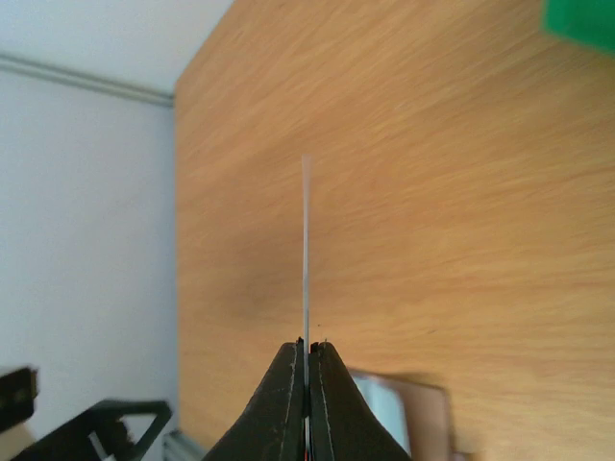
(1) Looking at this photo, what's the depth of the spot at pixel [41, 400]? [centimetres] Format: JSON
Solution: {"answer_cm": 65.2}
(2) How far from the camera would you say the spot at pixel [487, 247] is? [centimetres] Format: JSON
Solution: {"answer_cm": 25.2}
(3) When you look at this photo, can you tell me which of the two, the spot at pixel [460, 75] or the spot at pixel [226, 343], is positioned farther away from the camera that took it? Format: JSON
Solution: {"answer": "spot at pixel [226, 343]"}
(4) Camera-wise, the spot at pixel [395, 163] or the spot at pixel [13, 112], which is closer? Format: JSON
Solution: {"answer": "spot at pixel [395, 163]"}
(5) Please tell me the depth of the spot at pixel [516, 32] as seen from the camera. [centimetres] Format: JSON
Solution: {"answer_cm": 24.2}
